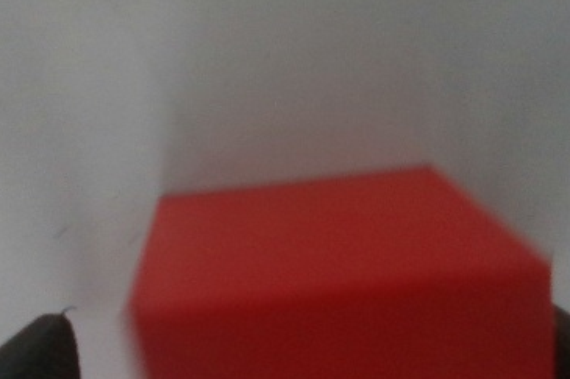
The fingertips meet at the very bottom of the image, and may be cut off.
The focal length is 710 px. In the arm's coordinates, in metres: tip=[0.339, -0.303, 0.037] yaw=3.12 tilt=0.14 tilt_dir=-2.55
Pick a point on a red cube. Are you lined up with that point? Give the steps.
Red cube: at (342, 312)
Going straight down, the gripper lands at: (294, 363)
Offset right in the picture: about 0.004 m
Offset up in the picture: about 0.018 m
Picture right, in the arm's axes = (cos(yaw), sin(yaw)) = (cos(3.12), sin(3.12)) = (-1.000, 0.022)
Picture up, in the arm's axes = (-sin(yaw), cos(yaw)) = (-0.022, -1.000)
Move = offset right * picture right + offset up * picture up = 0.004 * (-1.000, 0.022) + 0.018 * (-0.022, -1.000) = (-0.004, -0.018) m
New position = tip + move = (0.339, -0.303) + (-0.004, -0.018) = (0.335, -0.321) m
Distance to move = sqrt((-0.004)^2 + (-0.018)^2) = 0.018 m
Lined up (within 0.02 m)? 0.018 < 0.02, so yes
